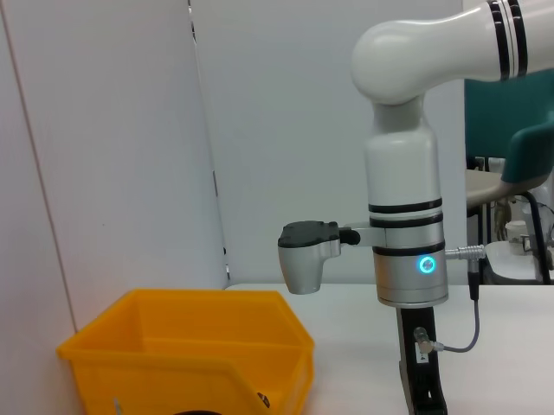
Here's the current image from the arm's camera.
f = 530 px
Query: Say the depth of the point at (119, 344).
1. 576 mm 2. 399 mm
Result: 1
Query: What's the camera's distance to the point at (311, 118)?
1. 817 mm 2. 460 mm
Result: 1
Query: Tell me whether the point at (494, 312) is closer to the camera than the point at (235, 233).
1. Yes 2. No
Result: 1
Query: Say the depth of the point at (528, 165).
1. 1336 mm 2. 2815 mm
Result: 1
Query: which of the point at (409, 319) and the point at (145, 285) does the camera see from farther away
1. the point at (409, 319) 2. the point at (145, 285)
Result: 2
